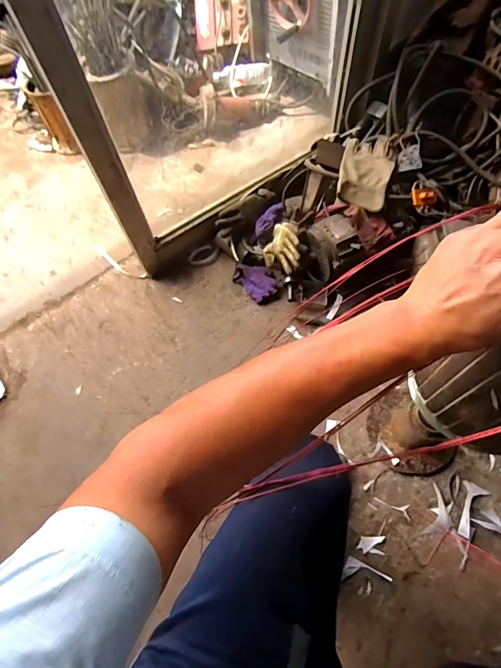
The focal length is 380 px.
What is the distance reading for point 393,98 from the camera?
980mm

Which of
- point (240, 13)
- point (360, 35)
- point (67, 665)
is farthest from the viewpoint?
point (240, 13)

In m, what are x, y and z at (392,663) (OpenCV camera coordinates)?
(0.267, 0.620, 0.710)

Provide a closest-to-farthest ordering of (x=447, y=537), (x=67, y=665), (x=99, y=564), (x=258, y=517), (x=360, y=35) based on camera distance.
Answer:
1. (x=67, y=665)
2. (x=99, y=564)
3. (x=258, y=517)
4. (x=447, y=537)
5. (x=360, y=35)

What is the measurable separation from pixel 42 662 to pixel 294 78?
1.743 meters

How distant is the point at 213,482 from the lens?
0.908 feet

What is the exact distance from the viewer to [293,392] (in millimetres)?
281

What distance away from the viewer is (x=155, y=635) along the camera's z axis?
45.3 centimetres

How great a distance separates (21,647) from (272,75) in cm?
171.8

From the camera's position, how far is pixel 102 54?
115.6 cm

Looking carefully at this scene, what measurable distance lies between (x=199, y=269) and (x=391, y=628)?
95.8 centimetres

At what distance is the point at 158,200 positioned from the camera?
1239 mm

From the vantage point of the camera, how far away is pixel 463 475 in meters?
0.856

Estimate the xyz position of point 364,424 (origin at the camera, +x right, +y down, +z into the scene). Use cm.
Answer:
(27.6, 21.9, 91.4)

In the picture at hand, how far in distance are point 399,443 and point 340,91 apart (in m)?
0.962

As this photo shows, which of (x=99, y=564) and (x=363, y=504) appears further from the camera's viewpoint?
(x=363, y=504)

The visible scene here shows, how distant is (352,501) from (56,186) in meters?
1.350

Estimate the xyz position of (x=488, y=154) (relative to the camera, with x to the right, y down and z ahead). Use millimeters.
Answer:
(637, -482, 1011)

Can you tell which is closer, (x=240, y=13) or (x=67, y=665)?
(x=67, y=665)

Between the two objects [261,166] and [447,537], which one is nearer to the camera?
[447,537]

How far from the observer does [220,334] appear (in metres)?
1.076

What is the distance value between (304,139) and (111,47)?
0.653 meters

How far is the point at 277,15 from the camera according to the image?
120.2 cm
